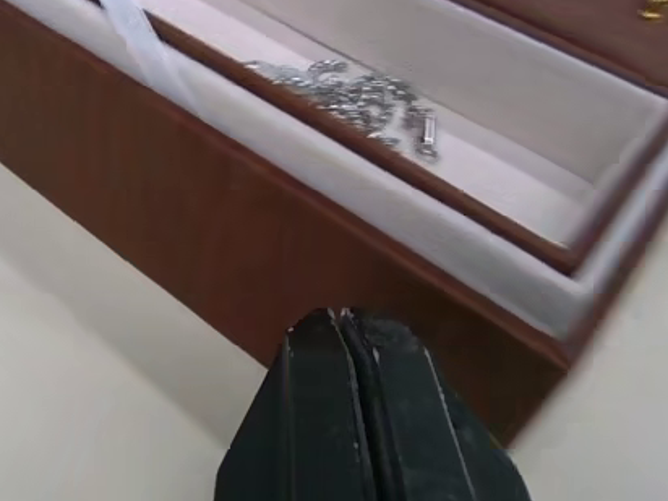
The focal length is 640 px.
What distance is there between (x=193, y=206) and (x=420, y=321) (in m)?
0.05

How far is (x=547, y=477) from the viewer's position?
0.14 metres

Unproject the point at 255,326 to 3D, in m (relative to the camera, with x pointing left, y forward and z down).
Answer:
(0.017, 0.137, 0.016)

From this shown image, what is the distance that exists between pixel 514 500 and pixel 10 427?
4.01 inches

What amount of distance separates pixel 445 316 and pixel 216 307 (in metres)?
0.06

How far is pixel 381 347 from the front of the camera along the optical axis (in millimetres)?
86

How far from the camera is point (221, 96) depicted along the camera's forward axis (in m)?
0.11

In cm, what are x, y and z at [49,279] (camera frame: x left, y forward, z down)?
(6.8, 14.8, 0.7)

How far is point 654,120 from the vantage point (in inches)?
5.12

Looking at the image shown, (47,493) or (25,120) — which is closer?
(47,493)

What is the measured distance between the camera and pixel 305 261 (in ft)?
0.38

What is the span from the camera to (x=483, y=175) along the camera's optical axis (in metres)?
0.15

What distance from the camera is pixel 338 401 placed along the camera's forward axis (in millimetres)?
71

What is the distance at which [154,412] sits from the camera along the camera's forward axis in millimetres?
130

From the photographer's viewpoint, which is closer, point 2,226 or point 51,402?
point 51,402

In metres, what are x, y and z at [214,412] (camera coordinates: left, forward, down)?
(0.025, 0.132, 0.034)

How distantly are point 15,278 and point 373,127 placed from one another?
0.09 m

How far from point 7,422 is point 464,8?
13.3 cm

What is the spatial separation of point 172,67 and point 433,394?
77mm

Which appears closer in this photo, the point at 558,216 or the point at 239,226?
the point at 239,226

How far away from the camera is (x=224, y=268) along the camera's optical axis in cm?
13.2
